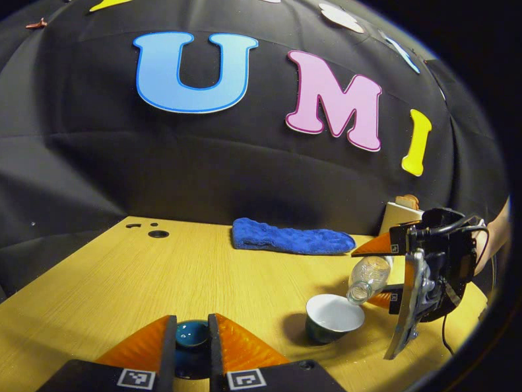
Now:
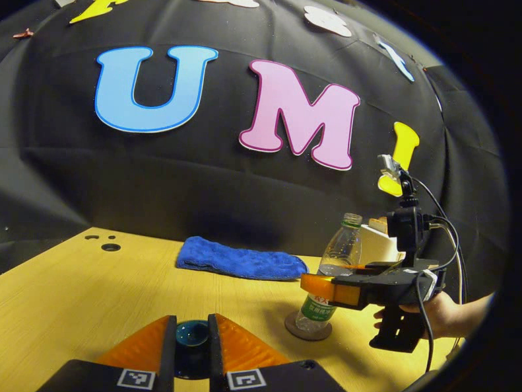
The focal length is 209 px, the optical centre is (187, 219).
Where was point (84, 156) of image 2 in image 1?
[123, 139]
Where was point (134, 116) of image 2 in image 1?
[182, 97]
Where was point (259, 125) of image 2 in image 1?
[302, 109]
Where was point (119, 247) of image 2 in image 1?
[166, 233]
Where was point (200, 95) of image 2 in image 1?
[247, 79]
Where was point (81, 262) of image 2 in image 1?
[131, 251]
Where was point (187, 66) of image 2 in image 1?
[231, 52]
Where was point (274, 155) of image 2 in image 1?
[316, 137]
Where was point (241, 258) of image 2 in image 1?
[292, 236]
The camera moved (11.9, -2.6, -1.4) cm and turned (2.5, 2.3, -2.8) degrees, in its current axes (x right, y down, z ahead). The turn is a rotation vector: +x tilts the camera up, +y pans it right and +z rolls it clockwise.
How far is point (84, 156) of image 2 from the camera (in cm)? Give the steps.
Same point in image 1: (123, 139)
Lens distortion: too large to triangulate
Estimated depth: about 54.0 cm
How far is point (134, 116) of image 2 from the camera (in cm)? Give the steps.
Same point in image 1: (182, 97)
Lens distortion: too large to triangulate
Estimated depth: about 47.4 cm
